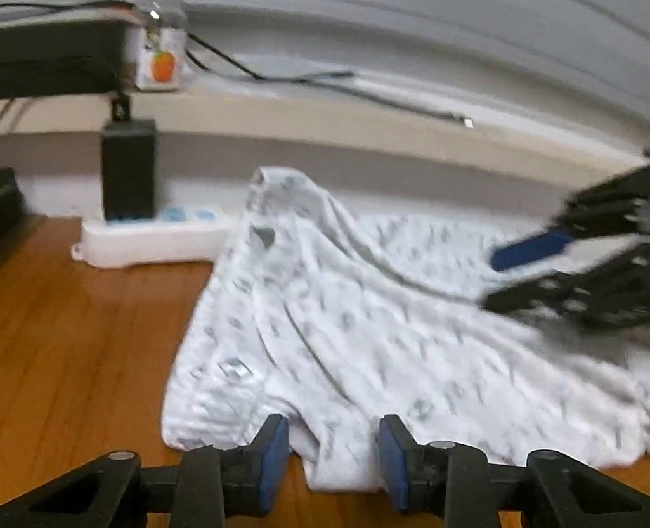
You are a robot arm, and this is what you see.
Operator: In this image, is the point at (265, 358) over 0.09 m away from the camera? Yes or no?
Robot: yes
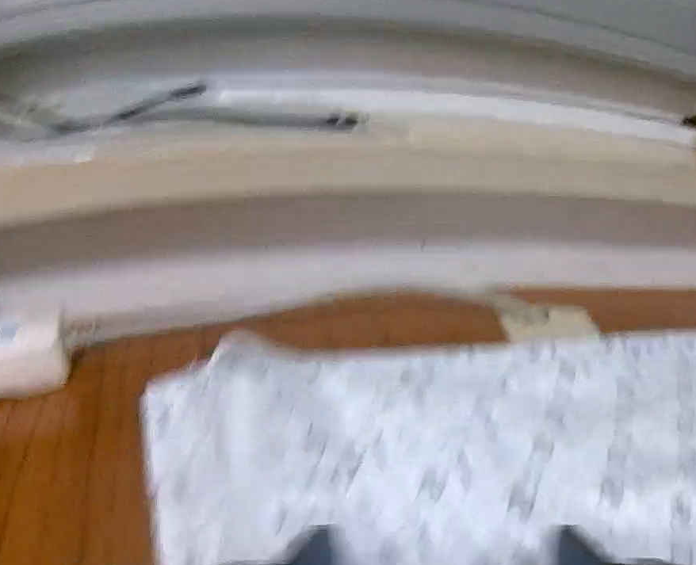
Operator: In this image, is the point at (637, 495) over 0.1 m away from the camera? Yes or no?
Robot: yes
